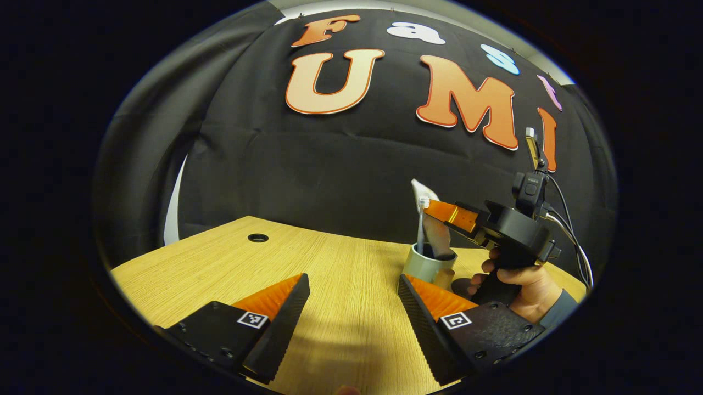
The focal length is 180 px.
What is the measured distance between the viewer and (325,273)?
31.4 centimetres

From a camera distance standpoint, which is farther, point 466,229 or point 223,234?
point 223,234

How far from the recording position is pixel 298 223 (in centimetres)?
55.3

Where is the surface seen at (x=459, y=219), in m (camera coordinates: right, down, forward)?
(0.124, 0.024, 0.174)

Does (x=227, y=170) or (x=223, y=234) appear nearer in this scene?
(x=223, y=234)

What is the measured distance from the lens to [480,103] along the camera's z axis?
14.02 inches

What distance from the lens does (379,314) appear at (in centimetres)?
21.4

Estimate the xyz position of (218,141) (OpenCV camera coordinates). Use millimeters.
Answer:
(-454, -232, 440)

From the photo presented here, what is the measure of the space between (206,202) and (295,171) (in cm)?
35.8

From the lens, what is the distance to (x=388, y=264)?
0.380 meters

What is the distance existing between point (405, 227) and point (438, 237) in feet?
0.945

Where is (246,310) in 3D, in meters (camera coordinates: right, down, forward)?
(-0.060, 0.071, 0.067)

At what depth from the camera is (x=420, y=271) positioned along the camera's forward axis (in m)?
0.231

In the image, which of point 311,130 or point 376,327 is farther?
point 311,130

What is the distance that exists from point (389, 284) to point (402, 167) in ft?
1.137

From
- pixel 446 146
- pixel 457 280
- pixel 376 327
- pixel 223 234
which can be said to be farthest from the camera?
pixel 446 146

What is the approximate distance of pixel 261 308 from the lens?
0.079 m

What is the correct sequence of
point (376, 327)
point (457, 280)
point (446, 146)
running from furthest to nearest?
point (446, 146) > point (457, 280) > point (376, 327)

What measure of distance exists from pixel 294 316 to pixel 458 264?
0.443 m

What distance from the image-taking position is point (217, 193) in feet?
1.583

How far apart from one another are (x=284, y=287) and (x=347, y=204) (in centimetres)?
41.6

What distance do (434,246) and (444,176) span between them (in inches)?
12.14

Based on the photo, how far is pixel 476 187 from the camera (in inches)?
17.81
